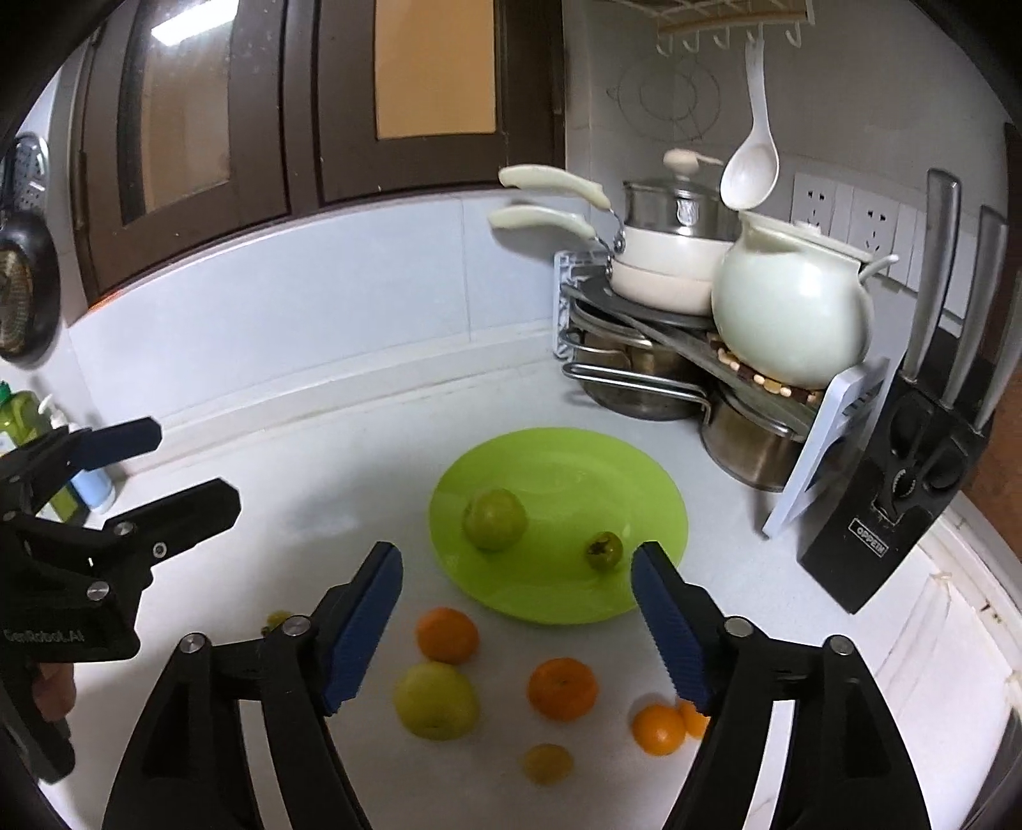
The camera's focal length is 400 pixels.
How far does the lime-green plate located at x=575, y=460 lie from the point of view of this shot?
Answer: That's 39.0cm.
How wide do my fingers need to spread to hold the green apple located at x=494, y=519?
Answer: About 4.9cm, judging by the image.
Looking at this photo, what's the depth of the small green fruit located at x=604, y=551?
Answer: The depth is 27.5cm.
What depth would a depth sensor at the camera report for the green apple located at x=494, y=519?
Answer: 28.5cm from the camera.
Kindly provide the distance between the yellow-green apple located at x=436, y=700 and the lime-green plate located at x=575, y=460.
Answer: Roughly 26.5cm.
